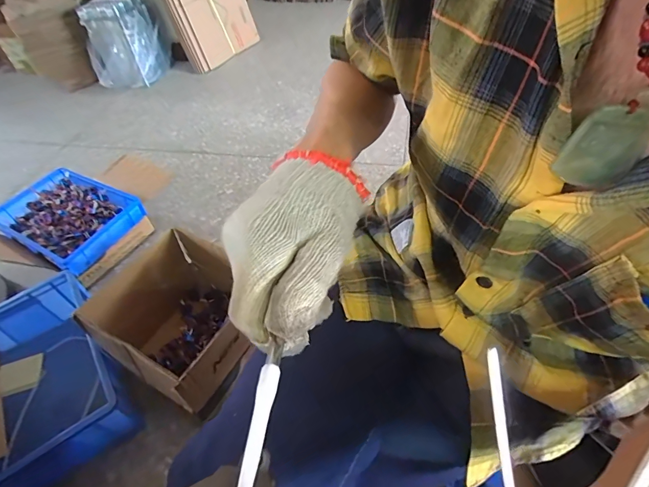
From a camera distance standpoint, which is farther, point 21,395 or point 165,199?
point 165,199

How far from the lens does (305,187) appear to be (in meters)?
0.239

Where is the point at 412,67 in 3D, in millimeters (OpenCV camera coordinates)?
(67, -135, 286)

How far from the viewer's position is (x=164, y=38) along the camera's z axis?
2.100m

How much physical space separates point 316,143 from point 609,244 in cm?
20.0

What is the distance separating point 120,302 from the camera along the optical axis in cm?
89.2

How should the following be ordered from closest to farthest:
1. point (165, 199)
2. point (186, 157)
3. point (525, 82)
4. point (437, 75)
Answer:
point (525, 82)
point (437, 75)
point (165, 199)
point (186, 157)

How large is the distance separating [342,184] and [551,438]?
338 millimetres

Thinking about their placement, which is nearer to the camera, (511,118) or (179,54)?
(511,118)

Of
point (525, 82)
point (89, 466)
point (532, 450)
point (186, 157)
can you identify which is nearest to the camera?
point (525, 82)

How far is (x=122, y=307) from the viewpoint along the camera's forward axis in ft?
2.978

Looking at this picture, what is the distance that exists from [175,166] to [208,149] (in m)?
0.162

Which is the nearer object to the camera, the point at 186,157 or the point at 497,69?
the point at 497,69

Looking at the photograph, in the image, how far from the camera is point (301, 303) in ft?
0.681

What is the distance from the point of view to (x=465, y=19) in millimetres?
221

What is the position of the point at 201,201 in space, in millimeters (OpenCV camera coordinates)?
(-473, -160, 1410)

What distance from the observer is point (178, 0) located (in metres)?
1.931

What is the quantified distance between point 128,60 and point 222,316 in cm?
165.3

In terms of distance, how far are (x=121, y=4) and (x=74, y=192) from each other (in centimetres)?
118.1

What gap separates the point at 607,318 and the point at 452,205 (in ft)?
0.422

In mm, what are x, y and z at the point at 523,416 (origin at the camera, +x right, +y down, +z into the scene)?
(183, 159, 354)

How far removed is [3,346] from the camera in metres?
1.025

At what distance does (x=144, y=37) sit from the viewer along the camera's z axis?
195.4 centimetres
